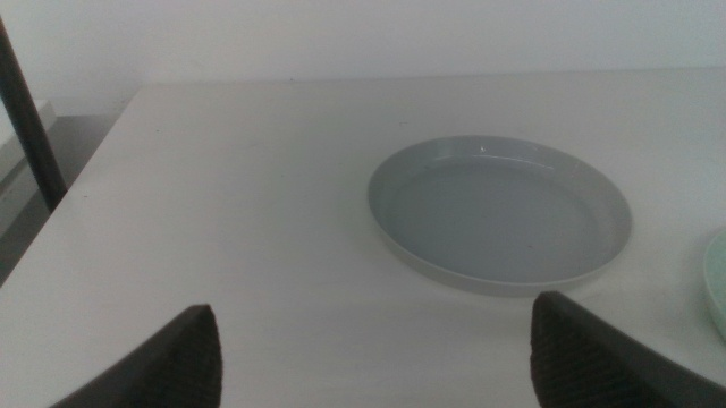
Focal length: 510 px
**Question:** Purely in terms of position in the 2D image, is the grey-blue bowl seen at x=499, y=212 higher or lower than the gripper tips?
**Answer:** The grey-blue bowl seen at x=499, y=212 is higher in the 2D image.

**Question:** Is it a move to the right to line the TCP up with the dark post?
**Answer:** no

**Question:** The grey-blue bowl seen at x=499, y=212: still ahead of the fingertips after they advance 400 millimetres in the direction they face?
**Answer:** no

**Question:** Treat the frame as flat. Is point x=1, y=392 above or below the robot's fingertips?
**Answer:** In the frame, point x=1, y=392 is below the robot's fingertips.

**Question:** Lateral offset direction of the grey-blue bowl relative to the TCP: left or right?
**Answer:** That's right.

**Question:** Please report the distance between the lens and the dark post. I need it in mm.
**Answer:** Its depth is about 375 millimetres.

